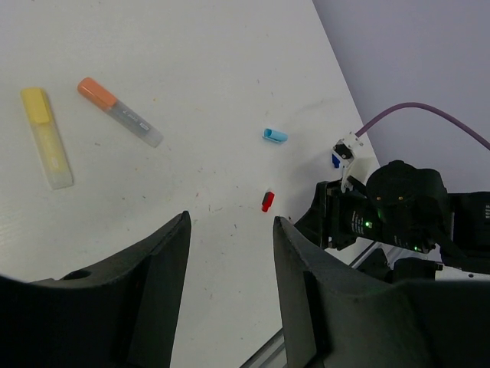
Counting pixel columns from the left edge, does the light blue cap at [271, 134] sit in a lower-numbered column than the orange cap at [89, 88]?
Answer: No
To avoid crossing, the arm entering from the image's right edge should take which object, the orange cap at [89, 88] or the light blue cap at [271, 134]?
Answer: The light blue cap
